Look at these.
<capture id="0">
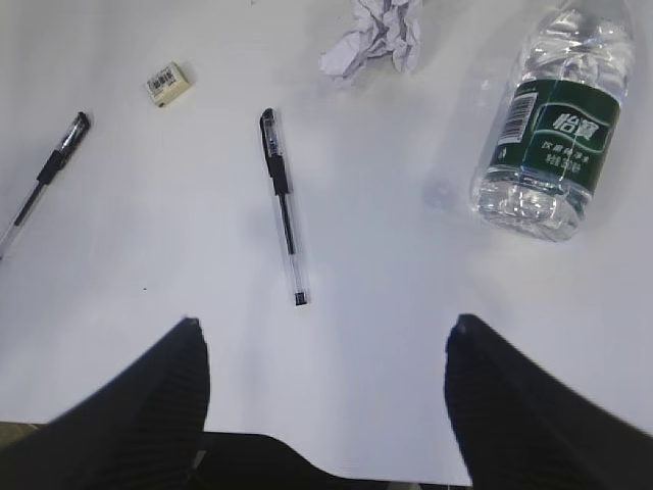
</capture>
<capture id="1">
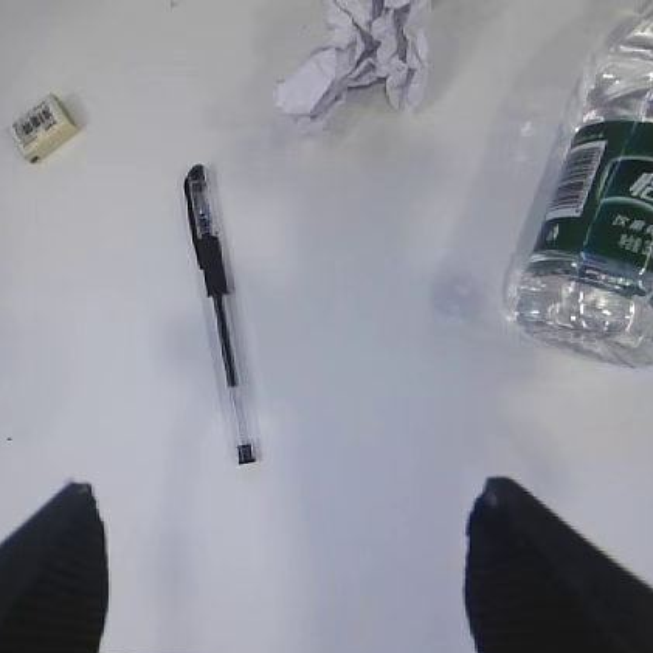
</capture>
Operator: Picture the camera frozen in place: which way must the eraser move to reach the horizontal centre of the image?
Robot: Right.
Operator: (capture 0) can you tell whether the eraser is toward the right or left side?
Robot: Left.
